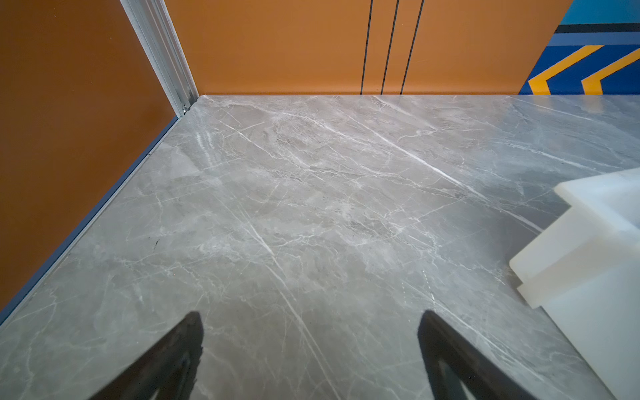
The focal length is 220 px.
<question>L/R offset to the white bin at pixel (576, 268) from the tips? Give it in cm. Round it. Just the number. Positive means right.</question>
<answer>+15</answer>
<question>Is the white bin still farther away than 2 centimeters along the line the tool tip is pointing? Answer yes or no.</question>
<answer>yes</answer>
